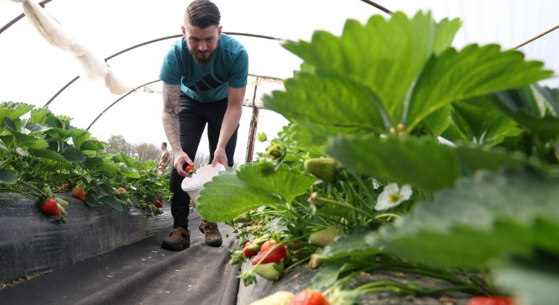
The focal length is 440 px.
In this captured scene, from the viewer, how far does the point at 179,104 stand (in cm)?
296

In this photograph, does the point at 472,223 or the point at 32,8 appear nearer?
the point at 472,223

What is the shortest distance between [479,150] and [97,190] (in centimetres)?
240

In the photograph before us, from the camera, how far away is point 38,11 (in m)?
4.90

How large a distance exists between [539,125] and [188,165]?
7.84 feet

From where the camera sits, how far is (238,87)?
2629 millimetres

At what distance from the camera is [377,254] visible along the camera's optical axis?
561 mm

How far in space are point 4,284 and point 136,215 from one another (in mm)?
1493

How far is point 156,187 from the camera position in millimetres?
3830

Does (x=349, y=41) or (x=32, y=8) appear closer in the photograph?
(x=349, y=41)

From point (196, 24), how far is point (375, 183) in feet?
5.83

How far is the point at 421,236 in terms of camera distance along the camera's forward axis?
204 mm

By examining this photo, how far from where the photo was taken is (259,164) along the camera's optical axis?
62 cm

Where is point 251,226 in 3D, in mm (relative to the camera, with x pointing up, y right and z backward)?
(-327, -127, -1959)

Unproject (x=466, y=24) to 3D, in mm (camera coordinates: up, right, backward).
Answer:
(1534, 2246, -5285)

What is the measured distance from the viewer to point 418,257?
0.77 feet

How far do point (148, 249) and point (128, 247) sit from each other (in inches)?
5.8

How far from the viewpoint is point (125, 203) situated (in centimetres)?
265

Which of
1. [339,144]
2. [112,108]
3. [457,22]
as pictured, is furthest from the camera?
[112,108]

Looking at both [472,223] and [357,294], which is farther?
[357,294]

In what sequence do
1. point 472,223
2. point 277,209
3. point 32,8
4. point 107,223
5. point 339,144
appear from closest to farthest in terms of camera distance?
point 472,223
point 339,144
point 277,209
point 107,223
point 32,8

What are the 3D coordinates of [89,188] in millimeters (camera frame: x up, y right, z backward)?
(-199, -1047, -2420)

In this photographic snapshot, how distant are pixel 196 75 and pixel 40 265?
1.37m
